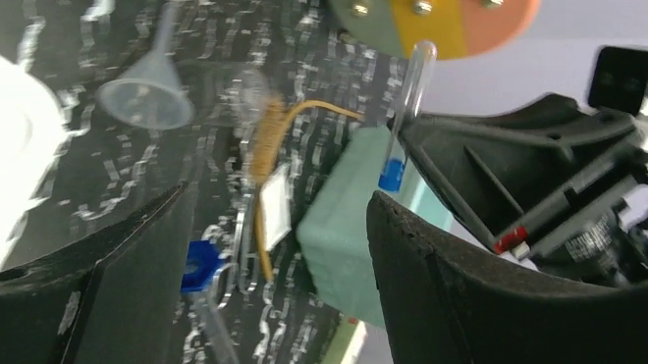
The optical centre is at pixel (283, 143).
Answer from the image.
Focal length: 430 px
Express the funnel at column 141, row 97's location in a fingertip-centered frame whose axes match the camera (x right, y down, z forward). Units: m. Answer: (-0.096, -0.050, 0.146)
